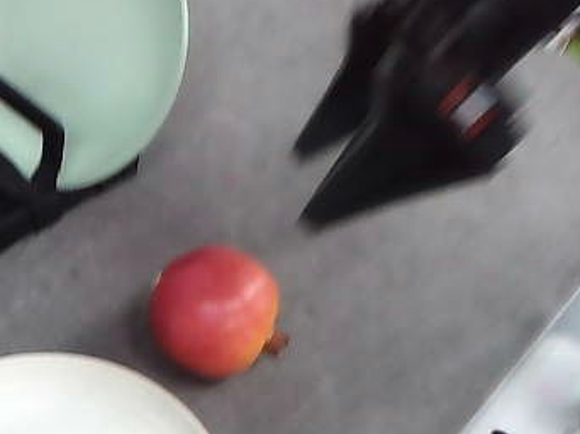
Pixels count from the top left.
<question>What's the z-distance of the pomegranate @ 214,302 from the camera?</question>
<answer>45.5 cm</answer>
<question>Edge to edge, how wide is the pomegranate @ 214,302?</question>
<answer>8.2 cm</answer>
